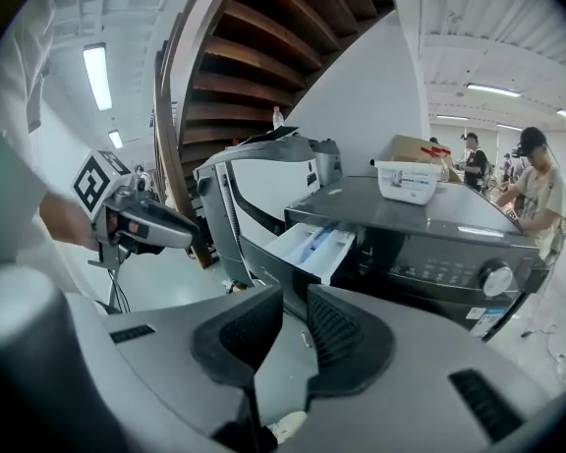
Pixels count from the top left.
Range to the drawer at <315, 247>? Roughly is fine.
roughly 0.32 metres
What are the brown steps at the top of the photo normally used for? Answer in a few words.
walking between floors
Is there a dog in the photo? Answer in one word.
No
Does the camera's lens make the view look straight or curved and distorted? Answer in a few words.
curved and distorted, like a fisheye
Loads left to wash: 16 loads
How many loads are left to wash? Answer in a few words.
16 loads
